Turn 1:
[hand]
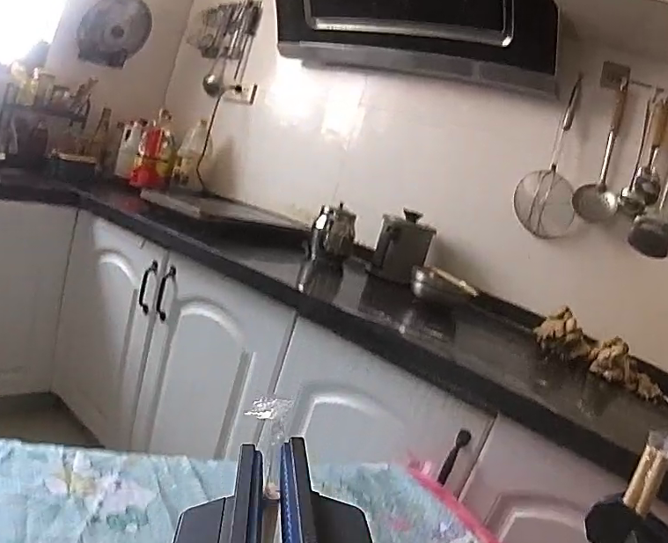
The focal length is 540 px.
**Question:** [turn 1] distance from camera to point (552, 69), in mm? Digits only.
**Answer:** 1129

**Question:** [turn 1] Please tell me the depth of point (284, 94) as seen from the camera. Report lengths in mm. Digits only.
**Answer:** 1725

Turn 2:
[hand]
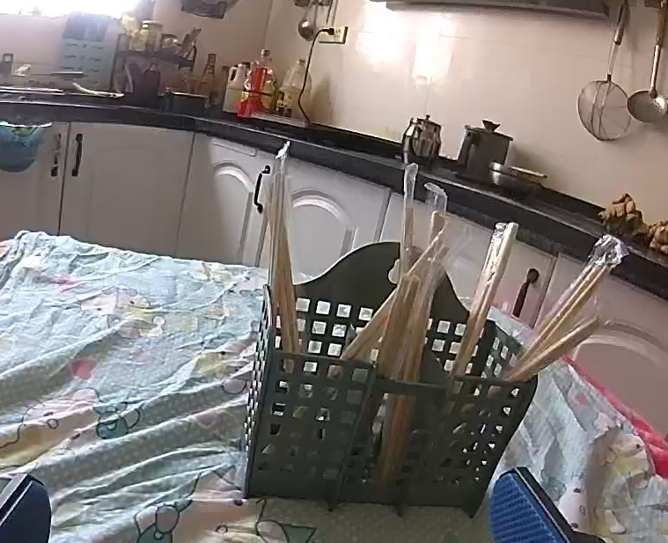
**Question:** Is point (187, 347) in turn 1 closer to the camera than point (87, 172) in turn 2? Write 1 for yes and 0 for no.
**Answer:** 1

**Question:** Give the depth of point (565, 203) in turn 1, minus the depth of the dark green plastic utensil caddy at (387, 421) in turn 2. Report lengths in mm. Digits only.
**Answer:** 856

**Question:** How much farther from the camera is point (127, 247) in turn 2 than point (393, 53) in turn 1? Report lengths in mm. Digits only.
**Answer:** 242

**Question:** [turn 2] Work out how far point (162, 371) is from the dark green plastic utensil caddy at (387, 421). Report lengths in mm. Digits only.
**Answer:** 215

